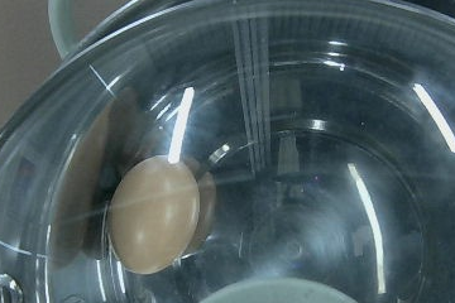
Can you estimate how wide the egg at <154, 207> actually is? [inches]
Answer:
Approximately 1.6in
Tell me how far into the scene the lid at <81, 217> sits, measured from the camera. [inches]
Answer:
Approximately 9.9in
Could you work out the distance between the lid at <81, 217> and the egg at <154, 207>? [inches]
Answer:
Approximately 1.4in
